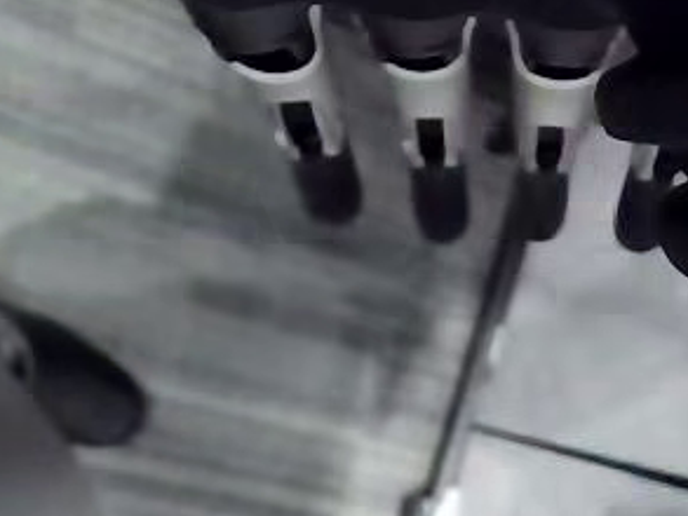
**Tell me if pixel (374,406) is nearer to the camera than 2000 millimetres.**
yes

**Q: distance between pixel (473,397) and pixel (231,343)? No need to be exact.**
It comes to 206 millimetres.

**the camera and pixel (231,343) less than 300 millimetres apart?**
no

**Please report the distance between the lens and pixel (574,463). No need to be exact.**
427 millimetres from the camera.

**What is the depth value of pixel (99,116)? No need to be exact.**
Estimated at 620 millimetres.

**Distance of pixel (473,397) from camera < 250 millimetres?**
no

